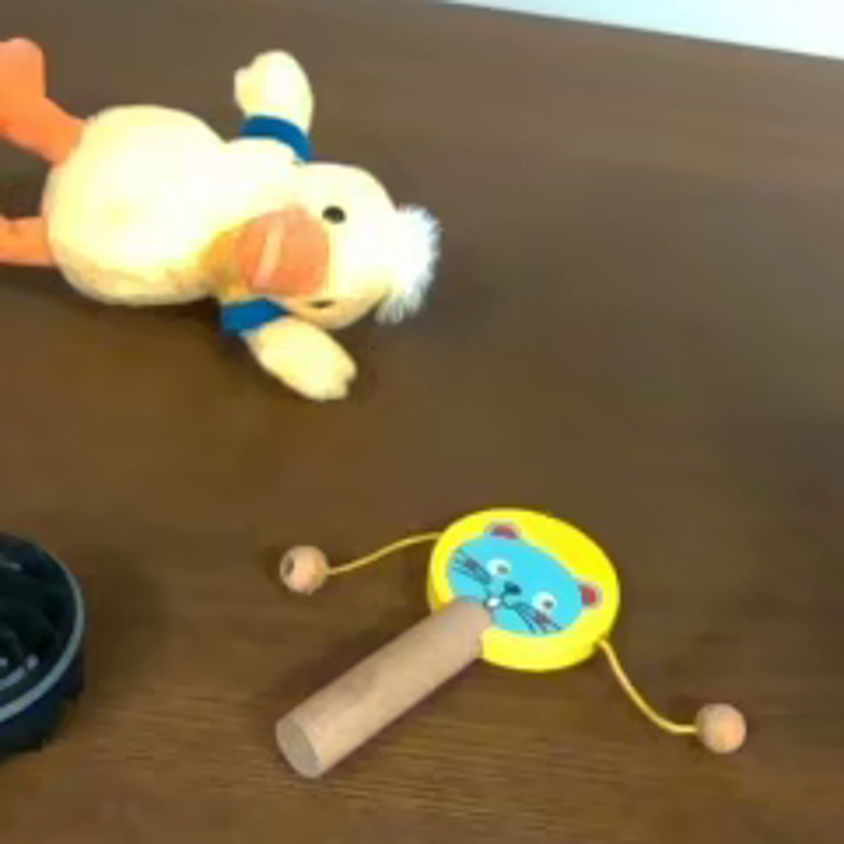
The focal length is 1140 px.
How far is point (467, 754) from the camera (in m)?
0.262
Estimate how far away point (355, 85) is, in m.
0.511
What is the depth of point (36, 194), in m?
0.414
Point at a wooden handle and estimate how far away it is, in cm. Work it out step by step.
Pixel: (358, 702)
Edge pixels: (288, 755), (488, 612)
Apparent size = sqrt((488 - 288)^2 + (755 - 612)^2) = 246 px
True size ≈ 5.9 cm
Depth = focal length * true size / apparent size = 1140 * 5.9 / 246 = 27.3 cm
